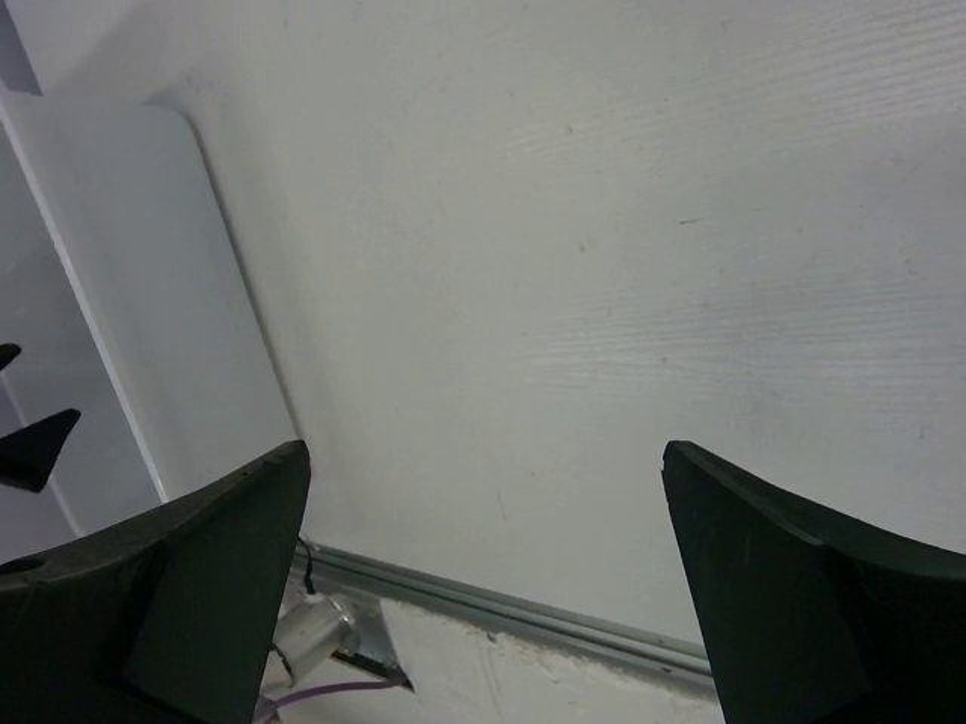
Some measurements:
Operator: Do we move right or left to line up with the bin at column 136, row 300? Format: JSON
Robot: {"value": "left"}
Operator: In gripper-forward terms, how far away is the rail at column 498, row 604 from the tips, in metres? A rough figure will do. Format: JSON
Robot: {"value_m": 0.10}
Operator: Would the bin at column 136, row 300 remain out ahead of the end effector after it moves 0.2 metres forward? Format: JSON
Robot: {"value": true}
